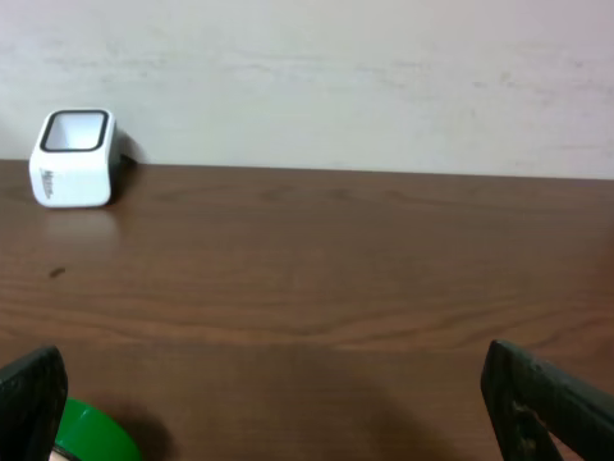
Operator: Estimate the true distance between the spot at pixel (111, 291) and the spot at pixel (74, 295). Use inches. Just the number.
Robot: 1.2
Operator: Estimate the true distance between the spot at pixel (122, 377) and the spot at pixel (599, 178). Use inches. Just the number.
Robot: 27.6
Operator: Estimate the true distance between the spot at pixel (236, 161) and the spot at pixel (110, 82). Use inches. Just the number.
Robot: 7.8
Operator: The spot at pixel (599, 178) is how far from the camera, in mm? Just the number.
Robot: 657
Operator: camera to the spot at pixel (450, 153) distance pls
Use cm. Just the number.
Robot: 61.8
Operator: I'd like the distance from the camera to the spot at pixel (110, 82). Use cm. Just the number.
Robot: 52.8
